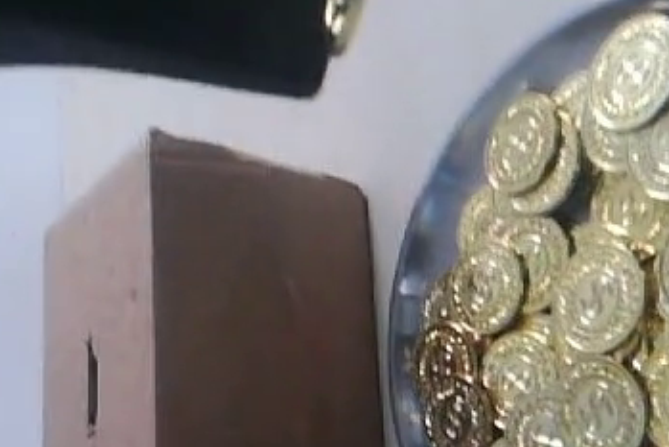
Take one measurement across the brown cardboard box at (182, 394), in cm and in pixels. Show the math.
Physical span ≈ 15.7 cm
Edge pixels: (44, 404), (377, 381)
Span in the image = sqrt((377 - 44)^2 + (404 - 381)^2) = 334 px
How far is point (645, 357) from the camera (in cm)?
28.7
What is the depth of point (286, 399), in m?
0.377
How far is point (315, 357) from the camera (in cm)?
39.1
